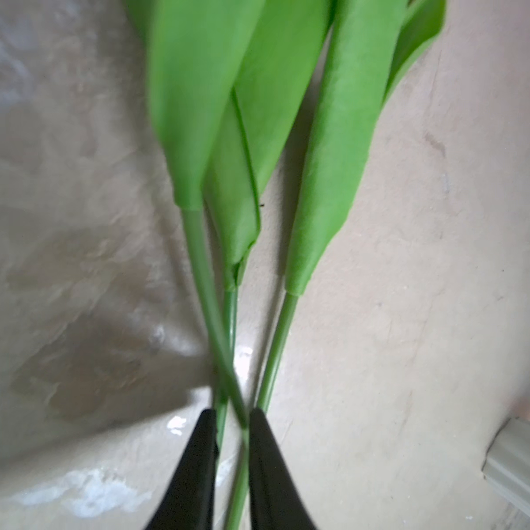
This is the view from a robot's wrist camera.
Say how far the tool tip is from the green stem @ 198,256. Measure in millimetres. Digits only.
54
